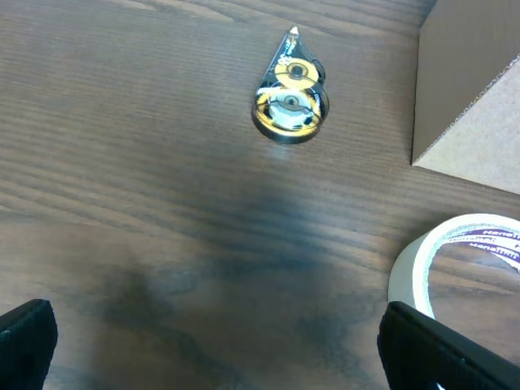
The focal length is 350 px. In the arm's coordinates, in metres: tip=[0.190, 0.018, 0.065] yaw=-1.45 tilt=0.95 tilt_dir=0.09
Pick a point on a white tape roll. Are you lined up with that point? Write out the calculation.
White tape roll: at (495, 233)
Going straight down, the gripper lands at: (205, 346)
Gap right in the picture ≈ 0.144 m
Gap up in the picture ≈ 0.051 m
Picture right, in the arm's axes = (cos(yaw), sin(yaw)) = (cos(-1.45), sin(-1.45)) = (0.121, -0.993)
Picture up, in the arm's axes = (-sin(yaw), cos(yaw)) = (0.993, 0.121)
Move = gap right * picture right + gap up * picture up = 0.144 * (0.121, -0.993) + 0.051 * (0.993, 0.121) = (0.068, -0.137) m
Goal = tip + move = (0.190, 0.018) + (0.068, -0.137) = (0.258, -0.119) m
Distance to move = sqrt(0.068^2 + (-0.137)^2) = 0.153 m
Lined up (within 0.02 m)? 0.153 >= 0.02, so no
